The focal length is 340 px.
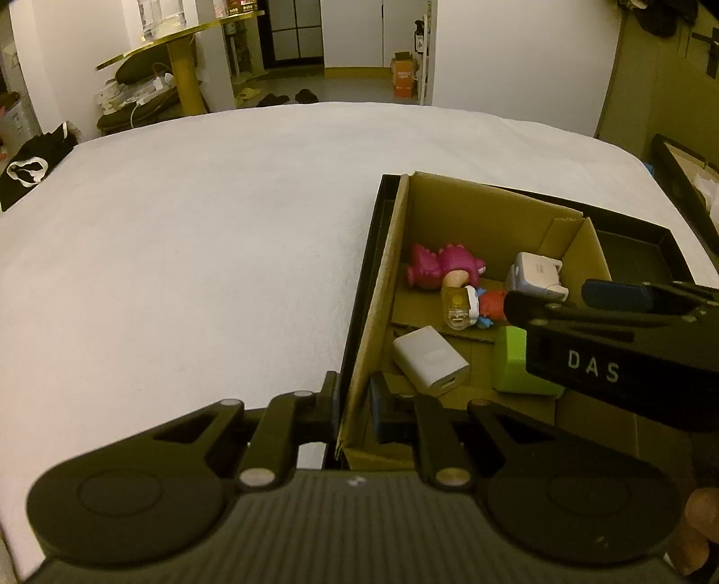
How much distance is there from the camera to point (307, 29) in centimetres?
222.4

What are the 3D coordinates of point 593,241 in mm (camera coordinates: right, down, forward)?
(173, -43, 194)

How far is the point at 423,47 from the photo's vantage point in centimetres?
130.8

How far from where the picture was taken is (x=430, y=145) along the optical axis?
47.5 cm

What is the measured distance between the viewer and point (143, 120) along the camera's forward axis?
101.5cm

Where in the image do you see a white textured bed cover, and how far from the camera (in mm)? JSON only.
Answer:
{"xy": [202, 234], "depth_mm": 355}

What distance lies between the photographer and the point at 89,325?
0.908 ft

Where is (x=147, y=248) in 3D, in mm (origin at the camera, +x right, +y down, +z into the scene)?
(-251, -63, 347)

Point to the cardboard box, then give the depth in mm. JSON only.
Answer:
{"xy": [485, 211], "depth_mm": 233}

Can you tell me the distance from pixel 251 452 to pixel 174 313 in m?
0.263

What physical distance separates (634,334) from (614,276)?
0.291m

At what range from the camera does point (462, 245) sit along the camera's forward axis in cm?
26.1

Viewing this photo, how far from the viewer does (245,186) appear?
414mm

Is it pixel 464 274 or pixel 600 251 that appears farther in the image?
pixel 464 274

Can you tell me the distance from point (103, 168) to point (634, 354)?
32.93 inches

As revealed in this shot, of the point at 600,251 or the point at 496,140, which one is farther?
the point at 496,140

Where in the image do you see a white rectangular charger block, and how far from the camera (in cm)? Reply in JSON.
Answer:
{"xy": [429, 360], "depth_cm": 21.2}

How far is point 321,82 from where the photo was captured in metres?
2.076

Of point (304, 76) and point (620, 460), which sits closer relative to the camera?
point (620, 460)

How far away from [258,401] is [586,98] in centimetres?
180.5
